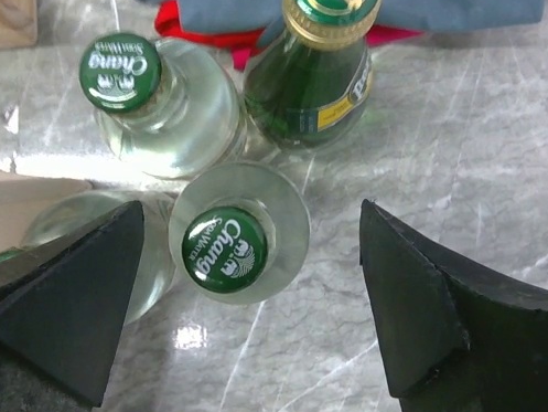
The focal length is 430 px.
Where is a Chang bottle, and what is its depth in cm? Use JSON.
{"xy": [169, 115], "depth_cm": 15.8}
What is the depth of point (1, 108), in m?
0.311
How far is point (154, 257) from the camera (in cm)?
19.7
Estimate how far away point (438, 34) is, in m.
0.306
